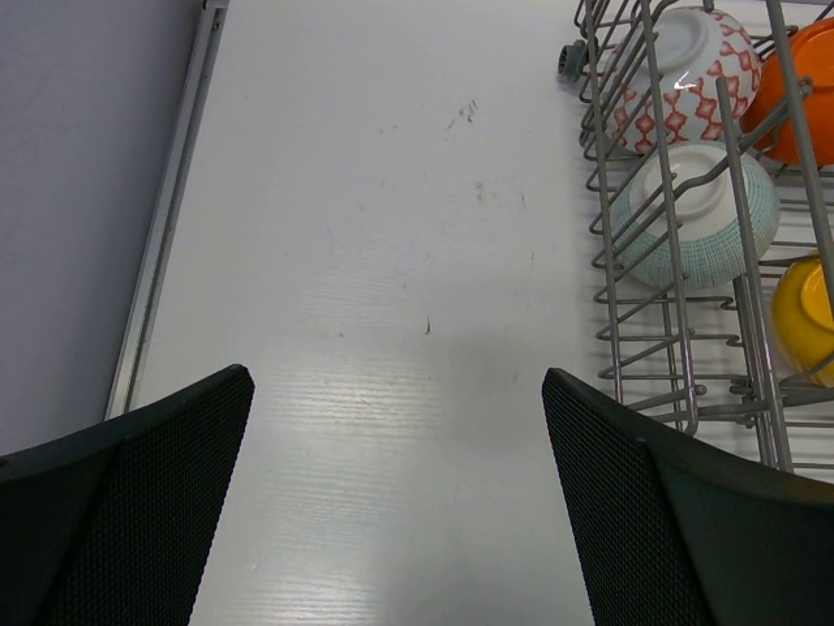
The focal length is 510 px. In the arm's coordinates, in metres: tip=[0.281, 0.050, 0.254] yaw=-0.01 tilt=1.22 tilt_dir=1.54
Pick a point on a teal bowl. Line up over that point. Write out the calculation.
Teal bowl: at (709, 215)
Going straight down, the gripper lands at: (396, 450)
Gap right in the image: about 0.198 m
Gap up in the image: about 0.138 m
Image right, in the arm's axes = (cos(yaw), sin(yaw)) = (cos(-0.01), sin(-0.01)) = (1.000, -0.010)
Image up, in the arm's axes = (-sin(yaw), cos(yaw)) = (0.010, 1.000)
Move = gap right * image right + gap up * image up = 0.198 * (1.000, -0.010) + 0.138 * (0.010, 1.000) = (0.199, 0.136) m
Goal = tip + move = (0.281, 0.050) + (0.199, 0.136) = (0.480, 0.186) m
Length of the move = sqrt(0.199^2 + 0.136^2) = 0.241 m
Already lined up (within 0.02 m)? 0.241 >= 0.02, so no
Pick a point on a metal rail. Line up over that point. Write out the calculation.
Metal rail: at (171, 210)
Going straight down, the gripper lands at: (396, 450)
Gap right in the image: about -0.207 m
Gap up in the image: about 0.207 m
Image right, in the arm's axes = (cos(yaw), sin(yaw)) = (cos(-0.01), sin(-0.01)) = (1.000, -0.010)
Image up, in the arm's axes = (-sin(yaw), cos(yaw)) = (0.010, 1.000)
Move = gap right * image right + gap up * image up = -0.207 * (1.000, -0.010) + 0.207 * (0.010, 1.000) = (-0.205, 0.209) m
Goal = tip + move = (0.281, 0.050) + (-0.205, 0.209) = (0.076, 0.259) m
Length of the move = sqrt((-0.205)^2 + 0.209^2) = 0.293 m
Already lined up (within 0.02 m)? 0.293 >= 0.02, so no
